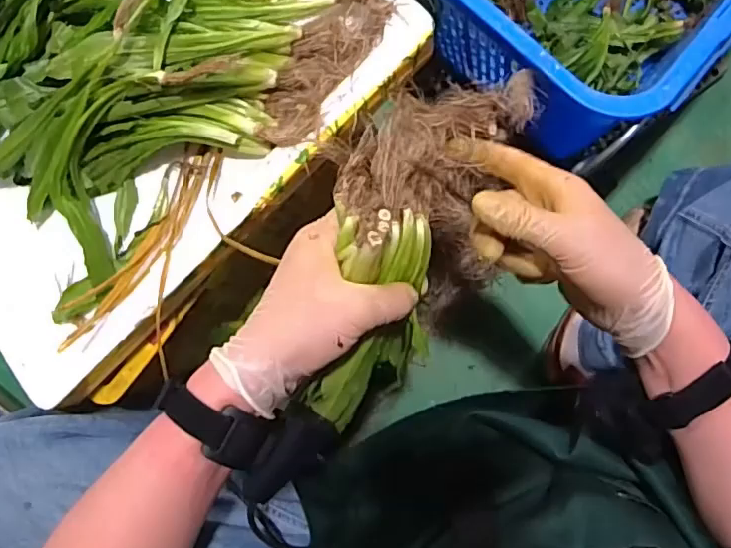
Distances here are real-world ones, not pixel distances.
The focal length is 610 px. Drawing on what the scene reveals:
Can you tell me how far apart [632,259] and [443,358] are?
17.92 inches

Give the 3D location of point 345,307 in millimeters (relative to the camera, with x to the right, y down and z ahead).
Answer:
(-11, 19, 341)

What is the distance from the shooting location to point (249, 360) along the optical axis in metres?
0.33

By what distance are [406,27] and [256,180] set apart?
162mm

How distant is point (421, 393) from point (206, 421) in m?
0.47

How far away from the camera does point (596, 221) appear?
0.33 m

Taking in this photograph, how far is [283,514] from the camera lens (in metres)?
0.47

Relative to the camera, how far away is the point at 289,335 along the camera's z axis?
33.2 centimetres

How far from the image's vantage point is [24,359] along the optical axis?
0.46m

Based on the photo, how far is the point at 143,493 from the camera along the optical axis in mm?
308

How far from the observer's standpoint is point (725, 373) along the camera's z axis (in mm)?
311

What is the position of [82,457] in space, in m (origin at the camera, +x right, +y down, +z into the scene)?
(-0.203, 0.141, 0.400)

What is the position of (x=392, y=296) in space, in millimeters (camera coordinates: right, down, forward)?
(16, 13, 358)

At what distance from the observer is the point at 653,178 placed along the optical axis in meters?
0.73

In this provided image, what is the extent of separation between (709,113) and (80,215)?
77.2 centimetres

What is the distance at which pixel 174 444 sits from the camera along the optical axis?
32.5 centimetres
